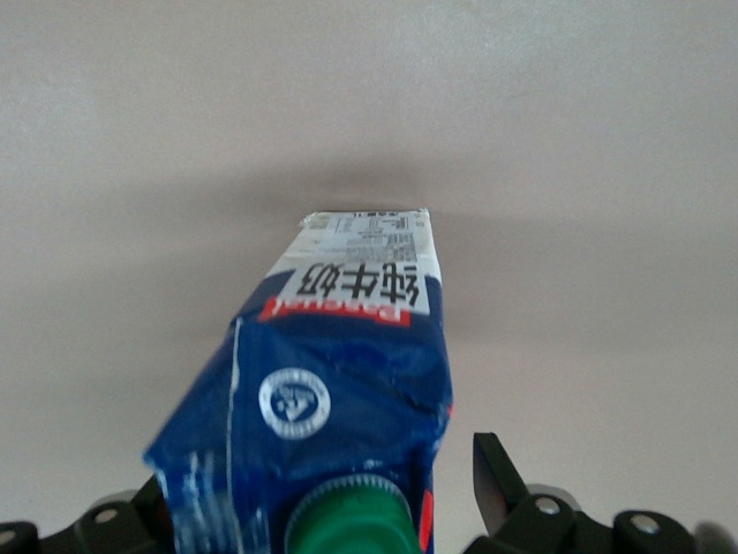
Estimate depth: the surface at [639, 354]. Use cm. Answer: It's roughly 29.5 cm from the lens.
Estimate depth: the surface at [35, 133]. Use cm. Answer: It's roughly 26.7 cm from the lens.
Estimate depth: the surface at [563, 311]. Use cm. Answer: It's roughly 28.7 cm from the lens.
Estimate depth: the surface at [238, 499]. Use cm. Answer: It's roughly 9.6 cm from the lens.
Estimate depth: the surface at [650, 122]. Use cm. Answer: It's roughly 24.4 cm from the lens.
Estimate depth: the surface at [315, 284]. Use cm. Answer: It's roughly 16.2 cm from the lens.
